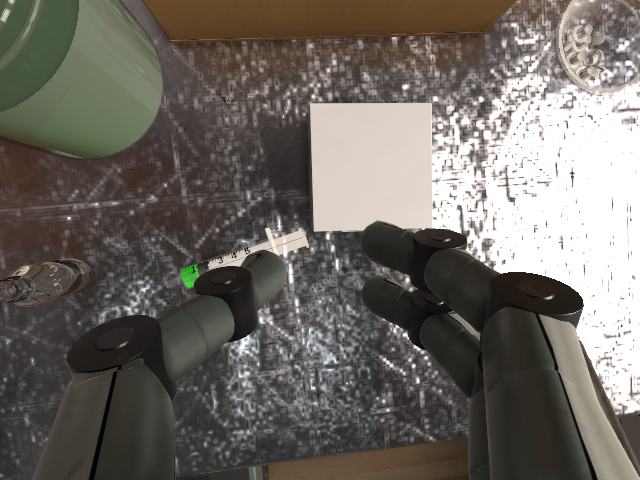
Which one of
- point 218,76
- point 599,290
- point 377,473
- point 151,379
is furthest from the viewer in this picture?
point 377,473

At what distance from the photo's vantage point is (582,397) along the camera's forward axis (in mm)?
49

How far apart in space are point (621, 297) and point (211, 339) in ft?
0.926

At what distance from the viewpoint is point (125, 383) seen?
0.066m

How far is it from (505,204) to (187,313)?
21.4 cm

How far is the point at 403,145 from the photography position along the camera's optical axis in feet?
0.591

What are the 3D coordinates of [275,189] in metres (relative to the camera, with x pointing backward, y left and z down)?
(-0.209, 0.029, -0.033)

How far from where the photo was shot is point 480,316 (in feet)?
0.256

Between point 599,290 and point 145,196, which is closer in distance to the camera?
point 145,196

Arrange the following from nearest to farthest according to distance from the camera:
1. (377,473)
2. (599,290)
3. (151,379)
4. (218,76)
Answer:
1. (151,379)
2. (218,76)
3. (599,290)
4. (377,473)

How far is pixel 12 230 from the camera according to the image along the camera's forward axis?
20.0 centimetres

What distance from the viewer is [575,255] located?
0.227 meters

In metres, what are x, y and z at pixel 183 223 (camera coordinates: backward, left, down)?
(-0.207, 0.087, -0.010)

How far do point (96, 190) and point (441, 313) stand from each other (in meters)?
0.210

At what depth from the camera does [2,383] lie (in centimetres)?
20.5

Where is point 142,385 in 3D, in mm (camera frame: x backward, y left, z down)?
(-67, 37, 30)

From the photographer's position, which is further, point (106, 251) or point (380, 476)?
point (380, 476)

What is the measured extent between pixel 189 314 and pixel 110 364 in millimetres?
22

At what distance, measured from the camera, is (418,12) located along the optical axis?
0.185 m

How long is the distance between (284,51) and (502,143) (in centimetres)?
15.5

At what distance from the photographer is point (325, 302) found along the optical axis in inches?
8.51

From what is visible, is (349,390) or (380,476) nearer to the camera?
(349,390)

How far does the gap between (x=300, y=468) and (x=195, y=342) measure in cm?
114.2
